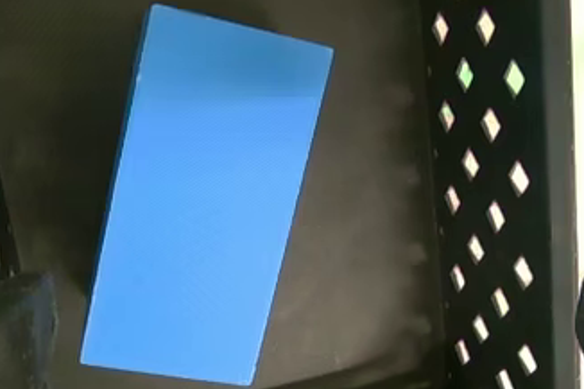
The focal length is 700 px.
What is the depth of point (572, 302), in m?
0.163
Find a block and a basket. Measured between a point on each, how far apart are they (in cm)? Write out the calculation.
Block: pixel (208, 217), depth ≈ 15.4 cm
Basket: pixel (504, 110), depth ≈ 16.8 cm
Offset across the image ≈ 7.5 cm
Depth offset = 16.8 − 15.4 = 1.4 cm
Straight-line distance = √(offset across the image² + depth offset²) = √(7.5² + 1.4²) = 7.6 cm
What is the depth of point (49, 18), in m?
0.179
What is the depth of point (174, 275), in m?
0.155
